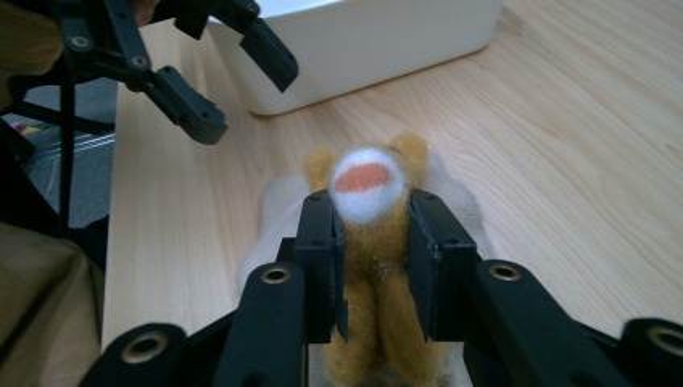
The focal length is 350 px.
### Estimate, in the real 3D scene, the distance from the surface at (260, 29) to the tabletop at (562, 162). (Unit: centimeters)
23.6 centimeters

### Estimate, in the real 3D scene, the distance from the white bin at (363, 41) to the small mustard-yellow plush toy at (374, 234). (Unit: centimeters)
24.5 centimeters

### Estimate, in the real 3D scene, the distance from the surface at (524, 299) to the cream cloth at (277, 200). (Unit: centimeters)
20.8 centimeters

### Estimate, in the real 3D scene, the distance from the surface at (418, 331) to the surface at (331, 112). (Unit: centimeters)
25.8 centimeters

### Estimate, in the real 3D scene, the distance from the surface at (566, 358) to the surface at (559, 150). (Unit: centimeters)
26.6 centimeters

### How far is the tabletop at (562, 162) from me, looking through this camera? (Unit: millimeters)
262 millimeters

